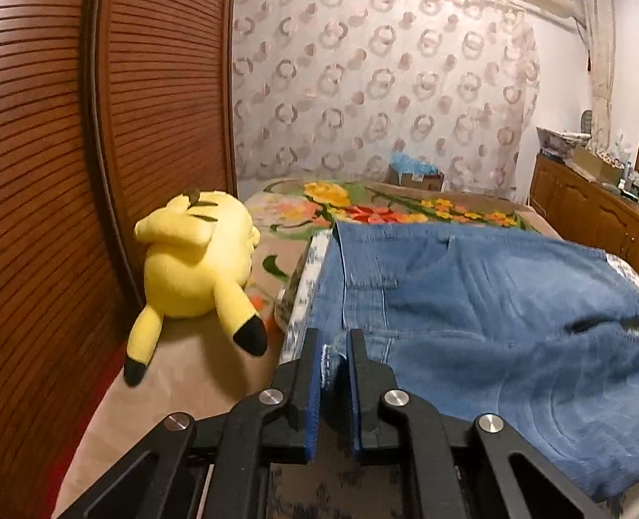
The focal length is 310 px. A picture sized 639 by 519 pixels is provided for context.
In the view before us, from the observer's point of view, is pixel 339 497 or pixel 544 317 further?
pixel 544 317

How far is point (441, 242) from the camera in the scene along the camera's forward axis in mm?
409

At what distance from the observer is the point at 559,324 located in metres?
0.25

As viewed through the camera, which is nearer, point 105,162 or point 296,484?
point 296,484

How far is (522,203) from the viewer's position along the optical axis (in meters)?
2.02

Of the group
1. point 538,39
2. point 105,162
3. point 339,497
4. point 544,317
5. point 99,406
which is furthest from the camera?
point 538,39

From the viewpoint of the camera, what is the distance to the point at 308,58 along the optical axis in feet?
5.55

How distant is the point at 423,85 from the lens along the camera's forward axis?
172.0 centimetres

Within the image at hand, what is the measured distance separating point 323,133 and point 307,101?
0.24 meters

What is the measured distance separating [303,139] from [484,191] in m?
1.36

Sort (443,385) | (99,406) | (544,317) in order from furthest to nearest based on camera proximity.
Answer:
1. (99,406)
2. (544,317)
3. (443,385)

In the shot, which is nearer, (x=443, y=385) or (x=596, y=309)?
(x=443, y=385)

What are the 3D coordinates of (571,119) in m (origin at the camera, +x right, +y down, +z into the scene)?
(1.920, -1.101, 1.585)

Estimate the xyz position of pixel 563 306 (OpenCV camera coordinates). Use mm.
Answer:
(293, 56, 282)

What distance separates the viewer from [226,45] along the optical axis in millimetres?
931

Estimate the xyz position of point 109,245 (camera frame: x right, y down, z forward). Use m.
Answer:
(-0.480, -0.034, 0.583)

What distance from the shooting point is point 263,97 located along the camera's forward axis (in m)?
1.85

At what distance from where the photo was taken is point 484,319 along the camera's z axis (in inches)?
11.04

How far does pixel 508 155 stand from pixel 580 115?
81.2 centimetres

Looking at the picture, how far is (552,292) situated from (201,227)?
0.55m

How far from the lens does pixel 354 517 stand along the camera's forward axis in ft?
0.46

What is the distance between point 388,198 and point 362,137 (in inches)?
32.45
